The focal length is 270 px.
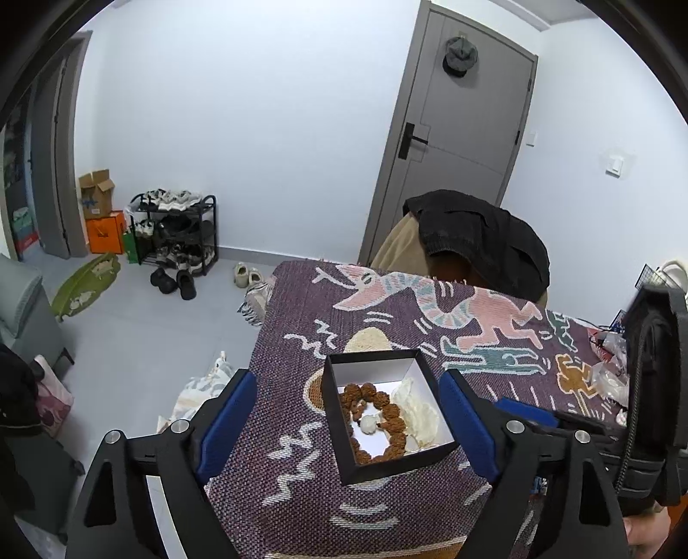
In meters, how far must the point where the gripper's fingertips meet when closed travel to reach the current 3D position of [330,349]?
0.204

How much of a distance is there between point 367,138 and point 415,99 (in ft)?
1.272

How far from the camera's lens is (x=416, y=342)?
37.6 centimetres

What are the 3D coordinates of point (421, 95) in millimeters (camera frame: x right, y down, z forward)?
(438, -1191, 1164)

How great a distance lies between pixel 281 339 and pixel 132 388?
108.2 cm

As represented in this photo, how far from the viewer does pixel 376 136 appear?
1.345 meters

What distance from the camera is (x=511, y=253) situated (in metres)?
0.630

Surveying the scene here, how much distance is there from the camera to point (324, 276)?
17.37 inches

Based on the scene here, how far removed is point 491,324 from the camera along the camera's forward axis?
450 millimetres

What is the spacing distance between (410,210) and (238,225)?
1361 millimetres

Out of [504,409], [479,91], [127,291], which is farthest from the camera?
[127,291]

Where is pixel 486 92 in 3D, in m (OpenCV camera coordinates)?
(0.882, -1.295, 1.101)

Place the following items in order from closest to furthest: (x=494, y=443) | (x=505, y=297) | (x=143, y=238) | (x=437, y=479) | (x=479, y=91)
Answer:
(x=494, y=443)
(x=437, y=479)
(x=505, y=297)
(x=479, y=91)
(x=143, y=238)

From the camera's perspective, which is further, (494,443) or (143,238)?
(143,238)

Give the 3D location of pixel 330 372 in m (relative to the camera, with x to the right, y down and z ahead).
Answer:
(-0.015, 0.067, 0.237)

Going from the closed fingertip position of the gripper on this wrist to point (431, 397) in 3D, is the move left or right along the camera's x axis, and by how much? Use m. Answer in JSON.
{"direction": "right", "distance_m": 0.087}

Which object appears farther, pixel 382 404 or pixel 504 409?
pixel 382 404

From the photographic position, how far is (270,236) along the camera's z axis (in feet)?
5.667

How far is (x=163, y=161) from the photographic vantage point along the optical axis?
1309 mm

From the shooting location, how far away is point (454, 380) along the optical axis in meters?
0.102

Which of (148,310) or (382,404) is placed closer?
(382,404)

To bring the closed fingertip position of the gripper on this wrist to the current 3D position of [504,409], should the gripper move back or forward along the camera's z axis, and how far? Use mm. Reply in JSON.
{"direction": "forward", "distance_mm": 41}

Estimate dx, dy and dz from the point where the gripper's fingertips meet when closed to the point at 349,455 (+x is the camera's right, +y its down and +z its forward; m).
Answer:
(0.003, 0.086, 0.049)

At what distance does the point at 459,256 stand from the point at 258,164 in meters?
1.347

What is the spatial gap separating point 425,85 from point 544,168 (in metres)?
0.850

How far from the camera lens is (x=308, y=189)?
153.8 centimetres

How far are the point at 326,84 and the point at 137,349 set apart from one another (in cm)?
175.5
